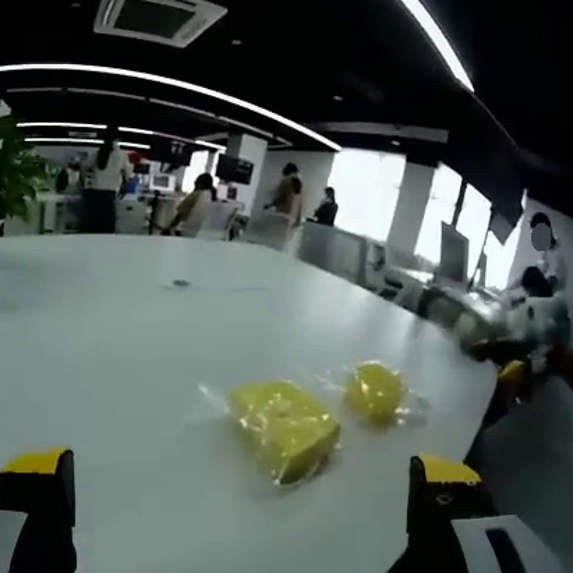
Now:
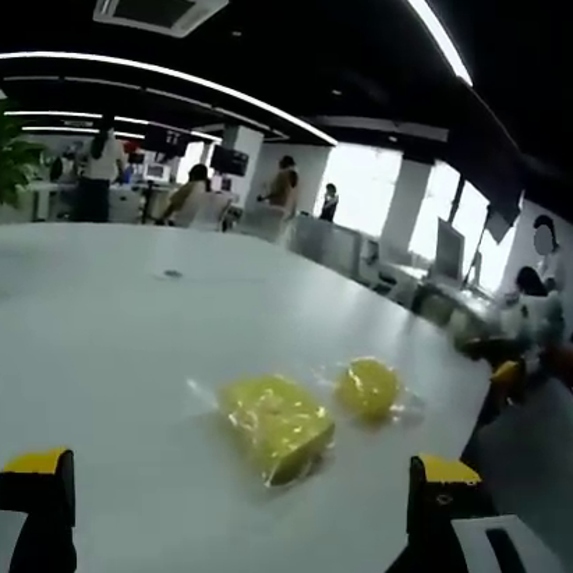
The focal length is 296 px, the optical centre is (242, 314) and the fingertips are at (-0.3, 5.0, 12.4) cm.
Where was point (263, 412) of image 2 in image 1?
[272, 415]
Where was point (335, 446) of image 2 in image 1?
[342, 447]
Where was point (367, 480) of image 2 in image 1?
[372, 479]
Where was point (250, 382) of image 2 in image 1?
[258, 387]
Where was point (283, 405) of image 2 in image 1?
[291, 408]
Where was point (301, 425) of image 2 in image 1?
[309, 427]
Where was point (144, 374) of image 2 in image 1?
[155, 381]
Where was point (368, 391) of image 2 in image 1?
[373, 394]
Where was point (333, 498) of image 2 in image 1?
[340, 496]
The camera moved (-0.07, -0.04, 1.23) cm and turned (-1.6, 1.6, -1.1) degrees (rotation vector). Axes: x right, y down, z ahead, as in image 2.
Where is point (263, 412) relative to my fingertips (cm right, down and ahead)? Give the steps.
In image 1: (272, 415)
Lens distortion: small
Corrected for the turn = (272, 415) rotated by (1.6, -1.6, 1.1) degrees = (262, 406)
Parallax in y = 406 - 412 = -6 px, too small to triangulate
Depth by eye: about 23.8 cm
Right of the camera: about 1.8 cm
Down from the camera: about 8.1 cm
From the fingertips = (right, down, depth) - fingertips = (1.8, 8.1, 23.8) - (-0.3, 5.0, 12.4) = (2.1, 3.1, 11.4) cm
Is that point where the fingertips would close? no
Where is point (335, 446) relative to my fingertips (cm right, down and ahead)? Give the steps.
In image 1: (342, 447)
Lens distortion: too large to triangulate
Depth by eye: about 26.1 cm
Right of the camera: about 9.2 cm
Down from the camera: about 13.0 cm
From the fingertips = (right, down, depth) - fingertips = (9.2, 13.0, 26.1) - (-0.3, 5.0, 12.4) = (9.5, 8.0, 13.7) cm
Is that point where the fingertips would close? no
